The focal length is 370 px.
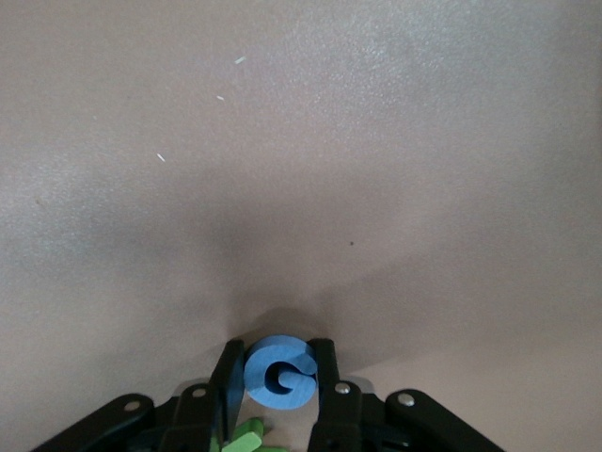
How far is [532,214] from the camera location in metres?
0.15

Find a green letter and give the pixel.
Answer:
(246, 439)

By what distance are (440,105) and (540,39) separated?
0.141 ft

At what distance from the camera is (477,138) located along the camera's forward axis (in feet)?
0.46

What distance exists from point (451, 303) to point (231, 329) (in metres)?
0.10

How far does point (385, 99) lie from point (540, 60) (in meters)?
0.06

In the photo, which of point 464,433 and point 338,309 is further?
point 338,309

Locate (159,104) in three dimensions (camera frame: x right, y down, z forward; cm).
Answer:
(-5.3, -4.6, 13.4)

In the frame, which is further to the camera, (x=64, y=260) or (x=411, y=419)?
(x=64, y=260)

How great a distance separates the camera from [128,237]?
0.14 metres

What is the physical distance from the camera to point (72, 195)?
0.14 m

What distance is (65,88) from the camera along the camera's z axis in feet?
0.43

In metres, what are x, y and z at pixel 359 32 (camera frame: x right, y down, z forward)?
(0.020, -0.070, 0.131)

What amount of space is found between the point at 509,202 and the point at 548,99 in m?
0.04

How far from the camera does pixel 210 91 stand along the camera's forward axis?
0.437ft

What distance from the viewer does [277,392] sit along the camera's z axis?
0.15 meters

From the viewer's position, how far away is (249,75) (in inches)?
5.22
